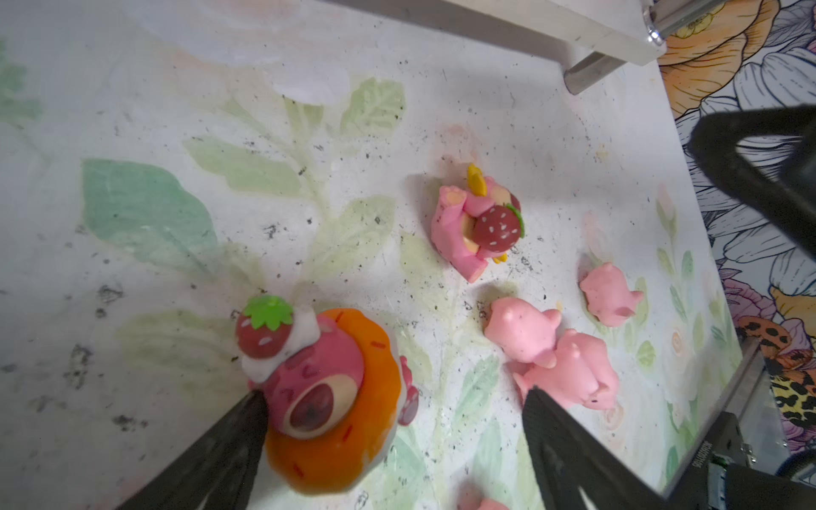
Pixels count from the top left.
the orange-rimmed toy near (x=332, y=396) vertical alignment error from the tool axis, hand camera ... 1.1 cm up
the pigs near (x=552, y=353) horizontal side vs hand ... right
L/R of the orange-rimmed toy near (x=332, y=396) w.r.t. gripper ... left
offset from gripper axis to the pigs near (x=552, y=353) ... 8.9 cm right, 3.6 cm down
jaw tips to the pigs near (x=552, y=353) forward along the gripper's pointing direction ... 5.7 cm
